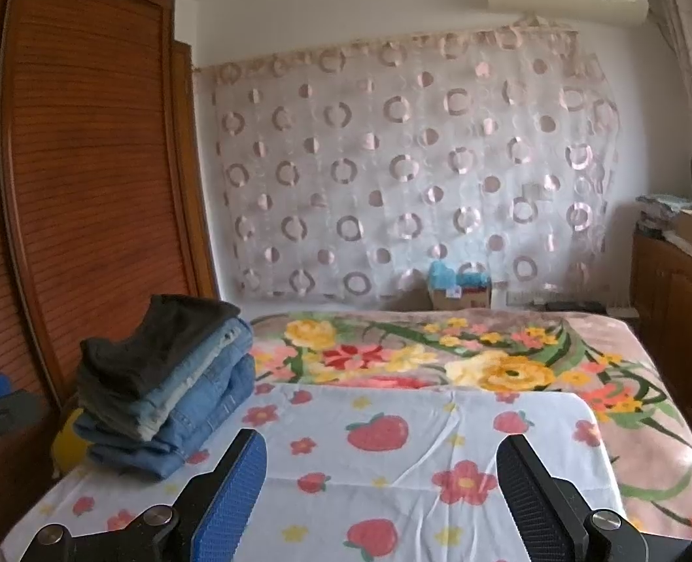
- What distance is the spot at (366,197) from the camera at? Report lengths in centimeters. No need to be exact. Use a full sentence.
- Looking through the camera, the spot at (366,197) is about 216 cm away.
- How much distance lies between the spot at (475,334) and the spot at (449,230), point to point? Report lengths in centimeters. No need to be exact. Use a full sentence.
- The Euclidean distance from the spot at (475,334) to the spot at (449,230) measures 89 cm.
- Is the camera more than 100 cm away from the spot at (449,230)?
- yes
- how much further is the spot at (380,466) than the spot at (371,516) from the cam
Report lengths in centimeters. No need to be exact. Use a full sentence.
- Along the optical axis, the spot at (380,466) lies beyond the spot at (371,516) by 7 cm.
